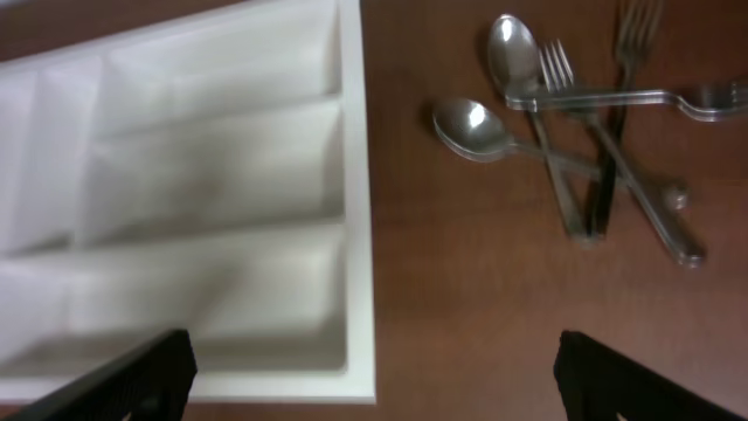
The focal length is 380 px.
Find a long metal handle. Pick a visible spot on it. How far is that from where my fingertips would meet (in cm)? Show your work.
Where the fingertips would meet: at (369, 348), depth ≈ 9.5 cm
Long metal handle: at (690, 255), depth ≈ 25.8 cm
Forward = object depth - fingertip depth = 25.8 - 9.5 = 16.3 cm
Right of the fingertips ≈ 22.0 cm
Down from the fingertips ≈ -0.3 cm
Straight-line distance = sqrt(forward^2 + right^2 + down^2) = sqrt(16.3^2 + 22.0^2 + (-0.3)^2) = 27.4 cm
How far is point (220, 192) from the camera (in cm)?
35.4
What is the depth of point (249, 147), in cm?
35.3
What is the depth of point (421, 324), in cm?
28.6
